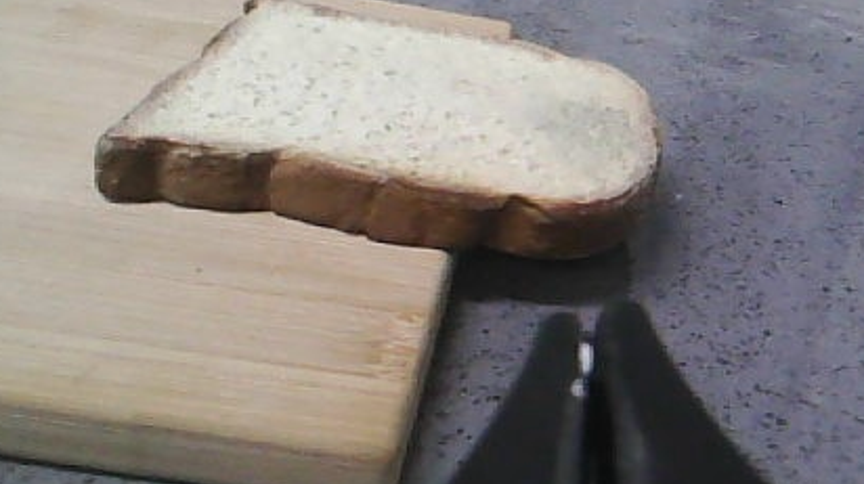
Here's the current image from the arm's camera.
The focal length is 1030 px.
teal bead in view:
false
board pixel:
[105, 317]
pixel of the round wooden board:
can't see any round wooden board
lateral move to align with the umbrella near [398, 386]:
not found
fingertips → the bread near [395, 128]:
17.4cm
